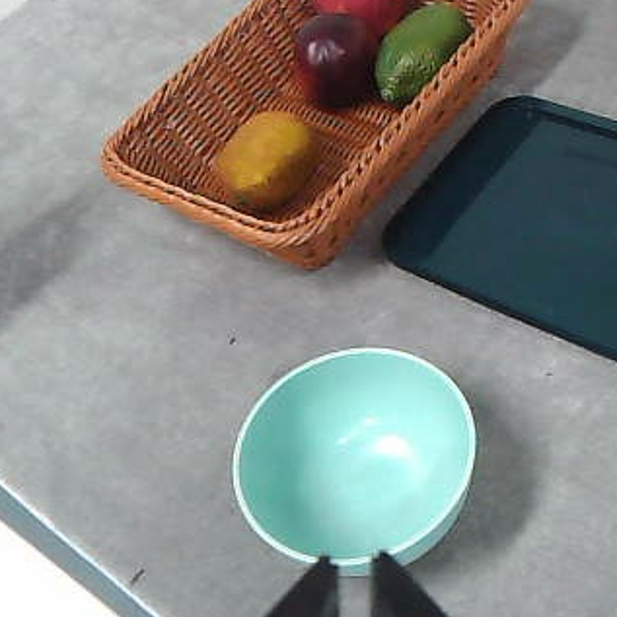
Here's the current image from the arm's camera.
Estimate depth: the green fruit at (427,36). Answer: about 58.0 centimetres
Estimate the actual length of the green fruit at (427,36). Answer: about 7.3 centimetres
